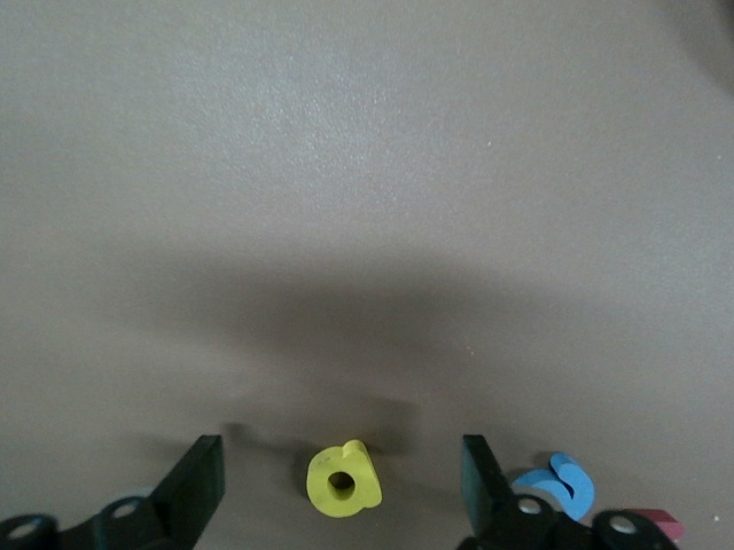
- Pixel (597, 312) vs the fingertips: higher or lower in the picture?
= higher
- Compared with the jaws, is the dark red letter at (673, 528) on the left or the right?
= right
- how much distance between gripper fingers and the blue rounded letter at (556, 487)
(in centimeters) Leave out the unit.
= 8.2
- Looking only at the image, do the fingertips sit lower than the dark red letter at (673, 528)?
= no
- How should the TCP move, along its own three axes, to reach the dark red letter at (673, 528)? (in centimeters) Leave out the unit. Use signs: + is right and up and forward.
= (13.0, -3.7, 0.7)
